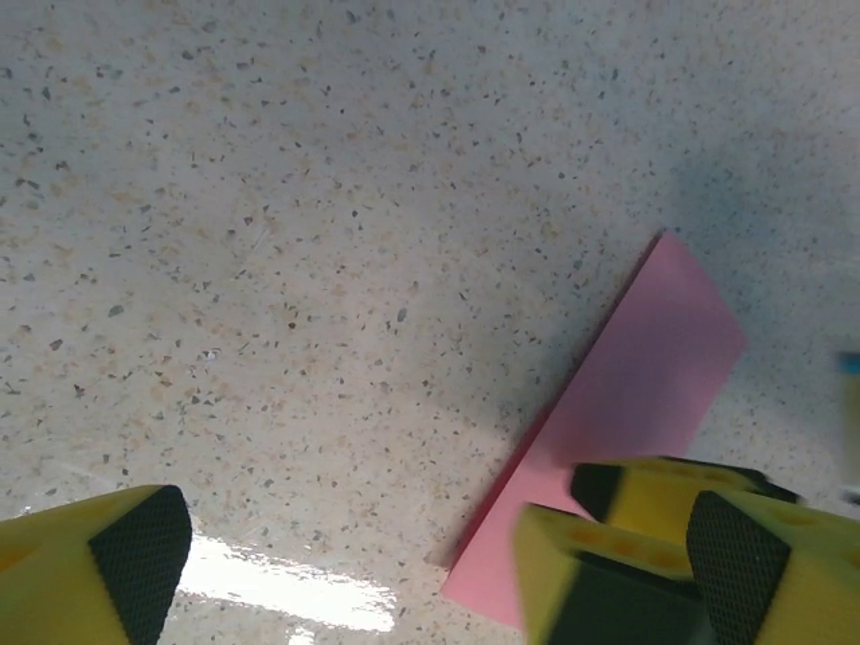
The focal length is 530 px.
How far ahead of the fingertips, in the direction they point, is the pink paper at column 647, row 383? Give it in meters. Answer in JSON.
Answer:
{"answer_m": 0.151}
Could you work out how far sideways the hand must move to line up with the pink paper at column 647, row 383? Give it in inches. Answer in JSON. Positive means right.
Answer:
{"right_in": 4.1}
